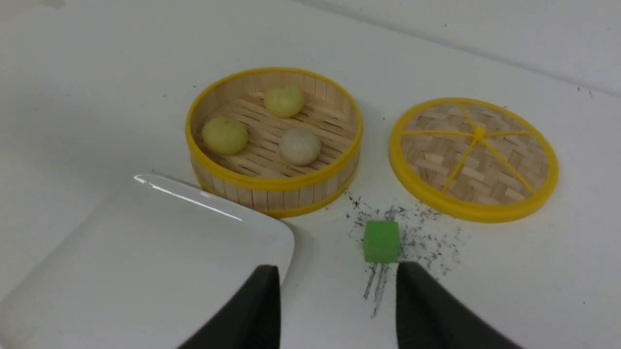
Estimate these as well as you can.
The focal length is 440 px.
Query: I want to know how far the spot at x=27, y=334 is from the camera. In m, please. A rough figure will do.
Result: ~0.43 metres
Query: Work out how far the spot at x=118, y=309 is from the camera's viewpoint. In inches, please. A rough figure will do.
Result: ~18 inches
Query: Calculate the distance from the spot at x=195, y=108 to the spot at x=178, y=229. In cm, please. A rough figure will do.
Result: ~16 centimetres
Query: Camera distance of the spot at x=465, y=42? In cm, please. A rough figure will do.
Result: ~80 centimetres
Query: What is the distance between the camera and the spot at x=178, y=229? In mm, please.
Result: ~512 millimetres
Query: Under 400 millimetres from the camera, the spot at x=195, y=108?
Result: no
